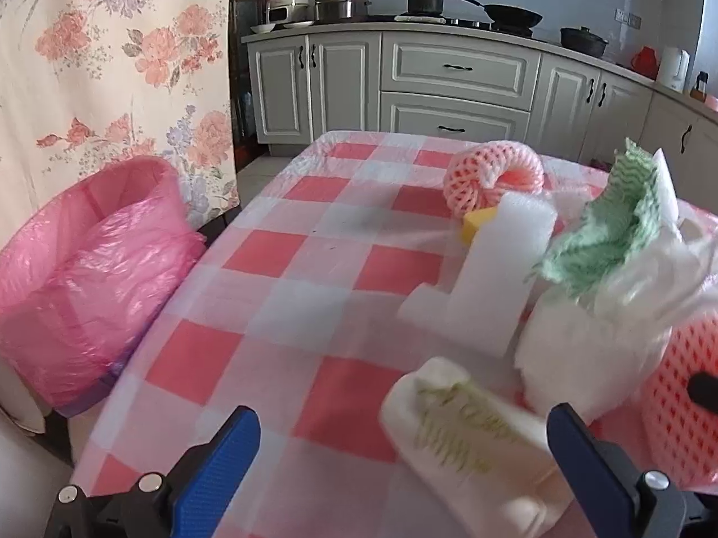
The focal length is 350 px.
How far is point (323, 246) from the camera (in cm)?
27.2
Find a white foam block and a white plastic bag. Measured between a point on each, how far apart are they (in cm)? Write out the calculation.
White foam block: pixel (496, 274), depth ≈ 16.3 cm
White plastic bag: pixel (592, 347), depth ≈ 14.0 cm
Gap across the image ≈ 5.3 cm
Depth gap = 16.3 - 14.0 = 2.3 cm
Total distance = √(gap across the image² + depth gap²) = √(5.3² + 2.3²) = 5.8 cm
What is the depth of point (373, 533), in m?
0.135
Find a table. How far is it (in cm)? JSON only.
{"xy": [293, 291], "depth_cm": 23.7}
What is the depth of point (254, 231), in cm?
28.7
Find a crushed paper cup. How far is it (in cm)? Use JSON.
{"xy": [473, 448], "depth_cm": 13.4}
